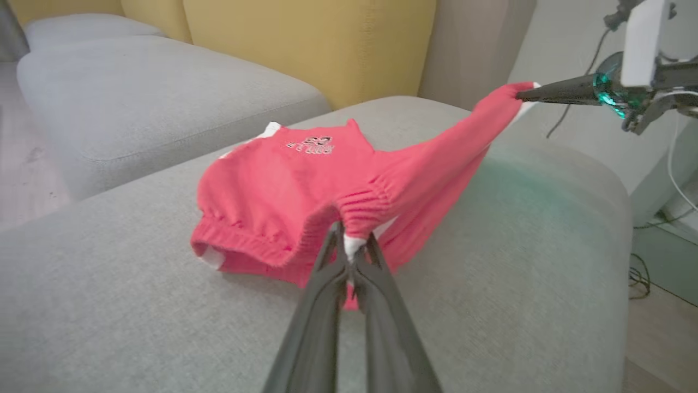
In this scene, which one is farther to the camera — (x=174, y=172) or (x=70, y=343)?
(x=174, y=172)

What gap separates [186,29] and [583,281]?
1698 millimetres

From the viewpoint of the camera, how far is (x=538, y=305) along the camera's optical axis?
22.6 cm

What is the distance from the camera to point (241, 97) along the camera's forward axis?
0.567 metres

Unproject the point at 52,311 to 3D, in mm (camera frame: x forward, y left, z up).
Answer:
(169, 201, -70)

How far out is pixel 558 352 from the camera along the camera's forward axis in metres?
0.199

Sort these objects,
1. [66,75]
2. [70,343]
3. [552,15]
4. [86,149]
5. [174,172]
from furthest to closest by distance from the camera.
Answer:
[552,15] > [66,75] > [86,149] > [174,172] > [70,343]

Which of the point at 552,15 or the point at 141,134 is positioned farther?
the point at 552,15

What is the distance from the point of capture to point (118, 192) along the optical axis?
28.0 centimetres

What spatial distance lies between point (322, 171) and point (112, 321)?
207 millimetres

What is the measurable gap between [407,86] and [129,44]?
945 mm

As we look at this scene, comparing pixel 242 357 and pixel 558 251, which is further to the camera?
pixel 558 251

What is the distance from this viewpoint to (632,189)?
2.522 ft

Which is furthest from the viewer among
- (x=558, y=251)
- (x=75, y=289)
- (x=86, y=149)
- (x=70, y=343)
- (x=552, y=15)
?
(x=552, y=15)

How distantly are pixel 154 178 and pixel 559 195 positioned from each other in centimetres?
51.1

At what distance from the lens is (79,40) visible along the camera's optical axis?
1.070m

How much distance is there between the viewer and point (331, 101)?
0.753 metres

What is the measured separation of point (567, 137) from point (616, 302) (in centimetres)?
79.9

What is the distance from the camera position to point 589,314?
229mm

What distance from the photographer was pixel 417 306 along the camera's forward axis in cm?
20.8

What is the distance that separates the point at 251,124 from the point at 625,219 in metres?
0.629

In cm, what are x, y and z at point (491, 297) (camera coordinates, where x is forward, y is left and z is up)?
(22.4, -12.1, -7.5)

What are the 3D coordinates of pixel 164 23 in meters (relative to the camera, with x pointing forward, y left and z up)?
(1.331, 0.956, 0.964)
